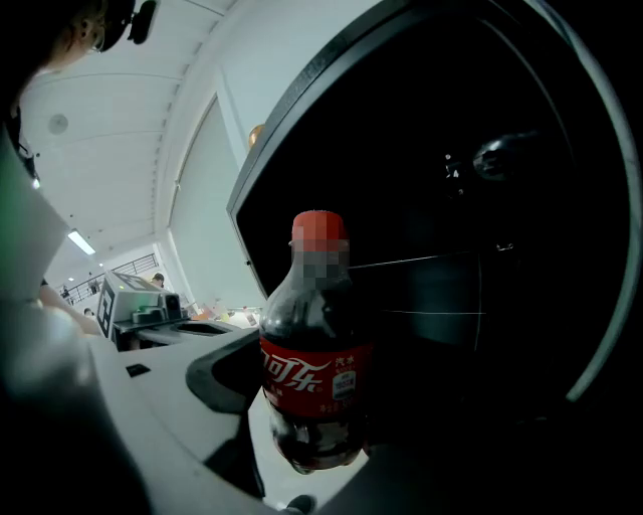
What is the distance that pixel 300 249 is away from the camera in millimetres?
77

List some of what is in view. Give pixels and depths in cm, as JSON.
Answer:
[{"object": "bottle", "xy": [316, 373], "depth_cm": 5.7}]

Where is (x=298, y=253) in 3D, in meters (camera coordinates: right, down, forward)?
(-0.011, -0.001, 0.077)

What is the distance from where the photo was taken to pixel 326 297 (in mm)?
68

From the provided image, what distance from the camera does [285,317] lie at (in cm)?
6.6

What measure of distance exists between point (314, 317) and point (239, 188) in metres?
0.204

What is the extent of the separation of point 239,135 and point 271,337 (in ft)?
3.011

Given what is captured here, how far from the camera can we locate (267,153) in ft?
0.410

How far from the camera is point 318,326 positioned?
63mm

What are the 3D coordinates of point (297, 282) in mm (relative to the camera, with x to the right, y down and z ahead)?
(-11, 13, 73)

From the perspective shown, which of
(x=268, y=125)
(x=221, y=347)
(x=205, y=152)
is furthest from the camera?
(x=205, y=152)

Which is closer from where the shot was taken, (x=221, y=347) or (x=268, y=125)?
(x=221, y=347)

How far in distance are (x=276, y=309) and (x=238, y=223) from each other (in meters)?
0.213

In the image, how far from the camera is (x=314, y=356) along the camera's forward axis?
0.189 feet

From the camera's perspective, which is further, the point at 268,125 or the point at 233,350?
the point at 268,125

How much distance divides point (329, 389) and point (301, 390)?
0.041ft

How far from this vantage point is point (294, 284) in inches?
2.90

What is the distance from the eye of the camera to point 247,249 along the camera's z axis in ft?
0.782
